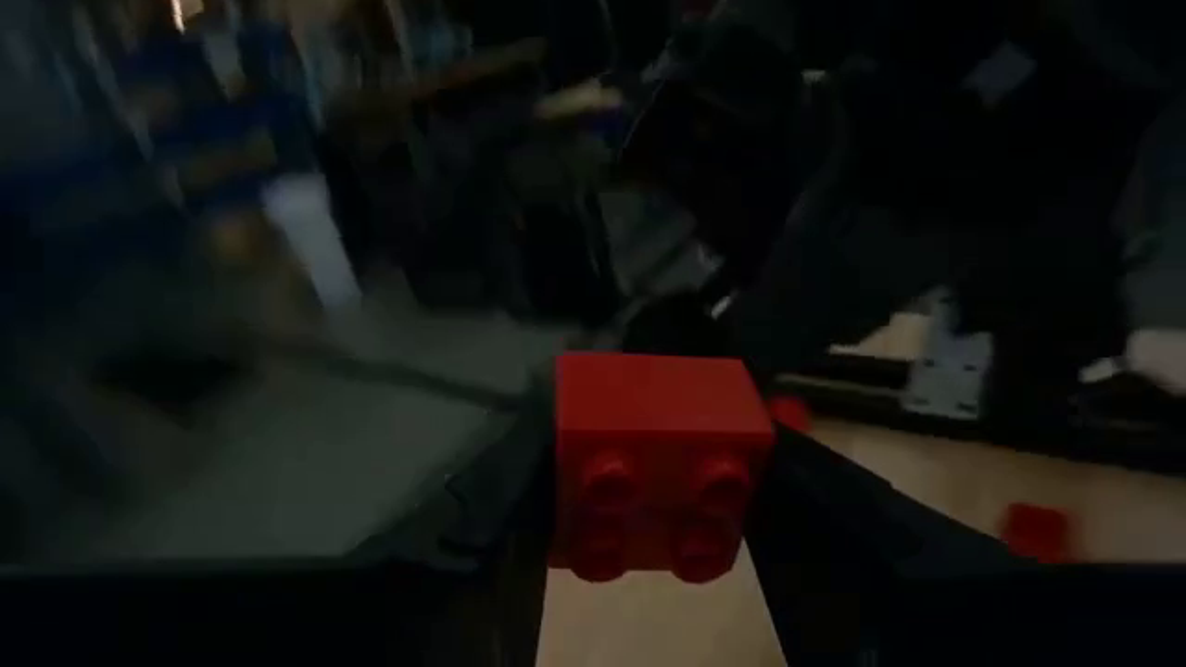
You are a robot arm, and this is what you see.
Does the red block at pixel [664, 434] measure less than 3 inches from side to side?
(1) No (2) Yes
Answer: 2
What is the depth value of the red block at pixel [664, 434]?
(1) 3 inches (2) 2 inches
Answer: 1
